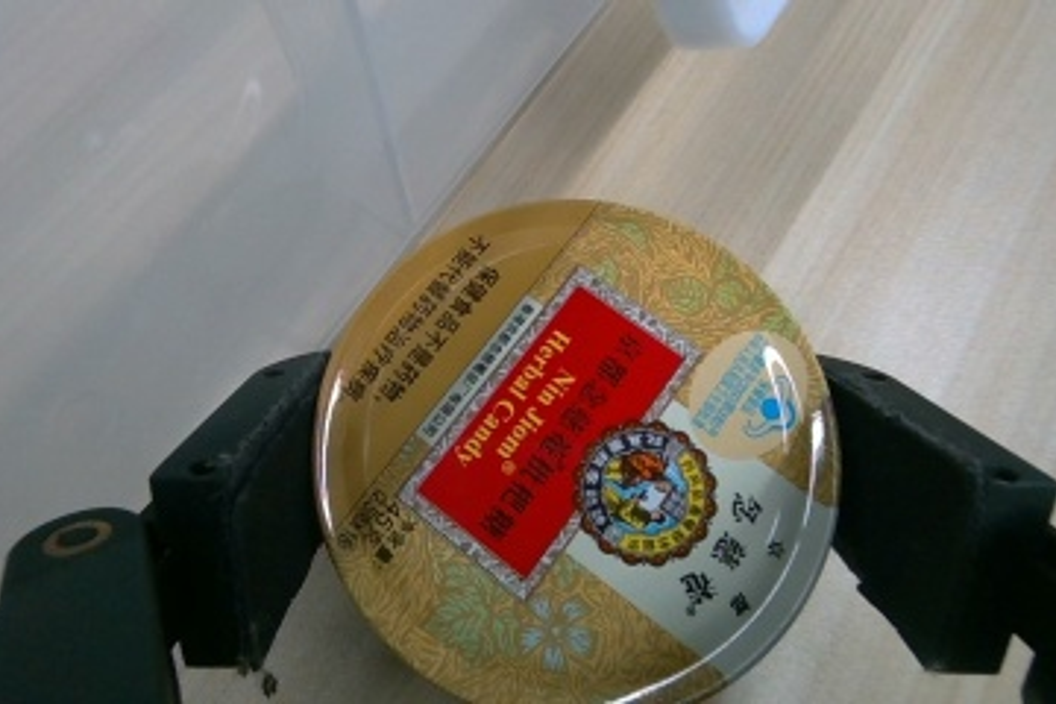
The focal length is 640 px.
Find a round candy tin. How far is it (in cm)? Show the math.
Pixel: (579, 462)
Opposite edges: (318, 451), (834, 451)
Span in the image = 834 - 318 = 516 px
True span ≈ 6.4 cm
Distance from the camera = focal length * true span / span in the image = 640 * 6.4 / 516 = 7.9 cm
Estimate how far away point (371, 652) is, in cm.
11.0
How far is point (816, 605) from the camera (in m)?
0.113
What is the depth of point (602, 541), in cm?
7.6
